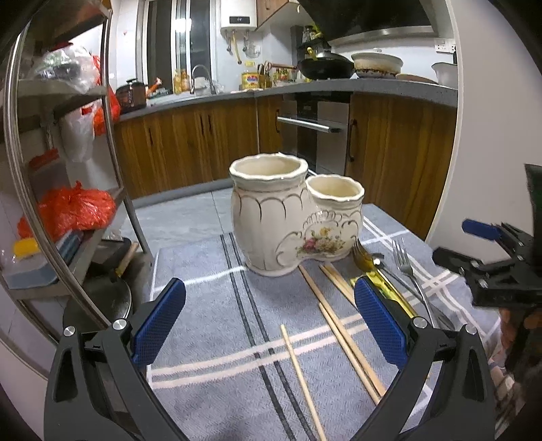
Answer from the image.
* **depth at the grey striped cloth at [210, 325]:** 0.20 m.
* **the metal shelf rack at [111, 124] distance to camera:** 0.58 m.
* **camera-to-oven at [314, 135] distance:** 0.85 m.
